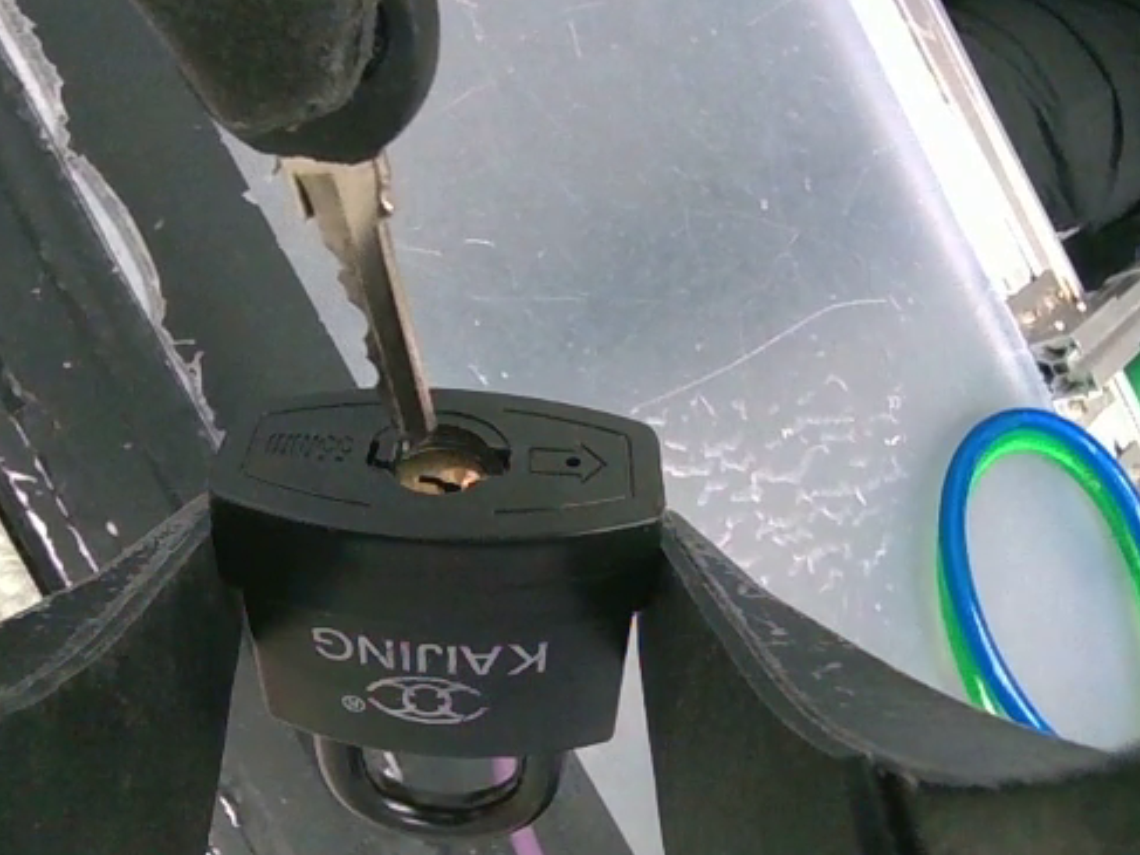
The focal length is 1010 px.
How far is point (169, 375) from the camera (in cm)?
33.3
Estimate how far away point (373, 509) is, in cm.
12.0
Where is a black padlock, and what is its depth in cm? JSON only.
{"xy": [441, 565], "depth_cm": 11.8}
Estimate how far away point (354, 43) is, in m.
0.081
